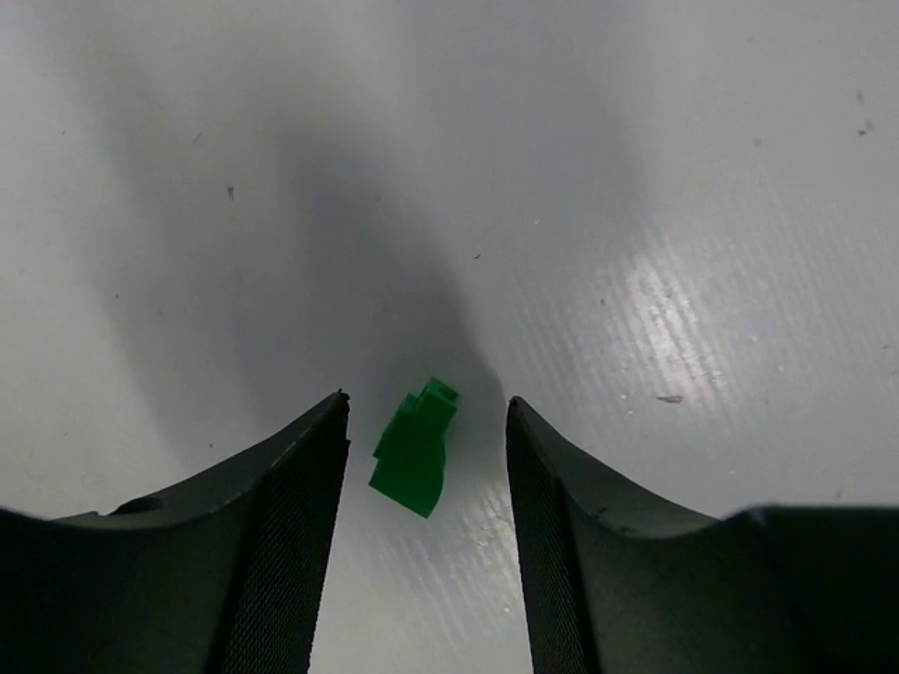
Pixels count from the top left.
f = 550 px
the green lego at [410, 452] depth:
14.9 cm
